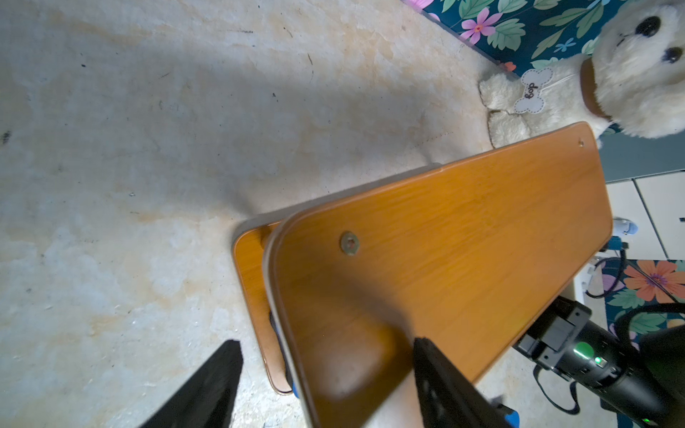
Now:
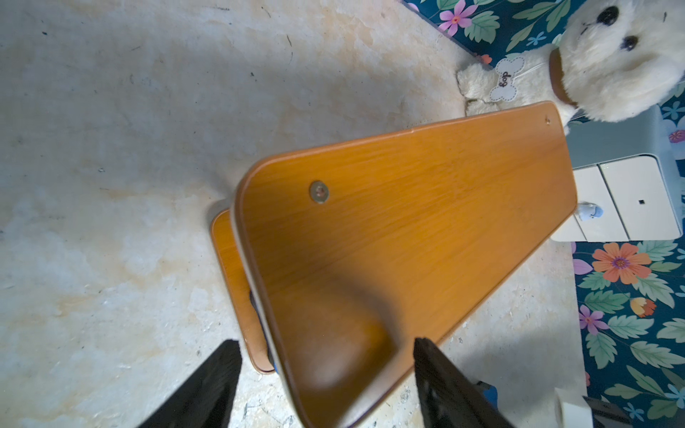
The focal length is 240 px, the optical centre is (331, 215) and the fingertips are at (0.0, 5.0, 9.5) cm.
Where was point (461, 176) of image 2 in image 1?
[491, 211]
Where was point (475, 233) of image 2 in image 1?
[504, 271]
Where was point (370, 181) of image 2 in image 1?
[398, 226]
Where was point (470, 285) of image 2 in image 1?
[500, 328]
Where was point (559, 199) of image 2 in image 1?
[593, 227]
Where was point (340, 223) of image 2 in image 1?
[369, 273]
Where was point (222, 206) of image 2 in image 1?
[243, 227]
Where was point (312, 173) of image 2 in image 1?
[343, 224]
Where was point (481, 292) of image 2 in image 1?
[510, 333]
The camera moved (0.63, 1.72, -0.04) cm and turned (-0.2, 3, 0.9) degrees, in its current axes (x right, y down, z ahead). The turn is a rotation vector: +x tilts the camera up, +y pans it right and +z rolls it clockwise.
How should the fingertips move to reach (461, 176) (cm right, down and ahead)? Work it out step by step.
Same point in image 1: (491, 211)
Lens distortion: small
Without the rotation = (491, 211) rotated by (0.2, -3, -0.9) degrees = (473, 208)
Shift in y = 208 − 176 = 32 px
Pixels from centre = 208 − 215 = -7 px
Depth = (focal length × move down − pixels from centre × move ahead) / shift = (240 × 1.72 − (-7) × (-0.04)) / 32 = (412.8 − 0.28) / 32 = 412.52 / 32 = 12.9 cm
Right of the camera = (x − centre x) × depth / focal length = (461 − 331) × 12.9 / 240 = 7.0 cm
Down from the camera = (y − centre y) × depth / focal length = (176 − 215) × 12.9 / 240 = -2.1 cm
From the fingertips = (right, down, depth) − fingertips = (7.0, -2.1, 12.9) − (0.0, 5.0, 9.5) = (7.0, -7.1, 3.4) cm
Is that point where the fingertips would close? no
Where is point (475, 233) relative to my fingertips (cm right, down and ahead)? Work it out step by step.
Same point in image 1: (504, 271)
Lens distortion: small
Without the rotation = (504, 271) rotated by (0.2, -3, -0.9) degrees = (486, 266)
Shift in y = 266 − 233 = 33 px
Pixels from centre = 266 − 215 = 51 px
Depth = (focal length × move down − pixels from centre × move ahead) / shift = (240 × 1.72 − 51 × (-0.04)) / 33 = (412.8 − (-2.04)) / 33 = 414.84 / 33 = 12.6 cm
Right of the camera = (x − centre x) × depth / focal length = (475 − 331) × 12.6 / 240 = 7.6 cm
Down from the camera = (y − centre y) × depth / focal length = (233 − 215) × 12.6 / 240 = 0.9 cm
From the fingertips = (right, down, depth) − fingertips = (7.6, 0.9, 12.6) − (0.0, 5.0, 9.5) = (7.6, -4.1, 3.1) cm
Is that point where the fingertips would close? no
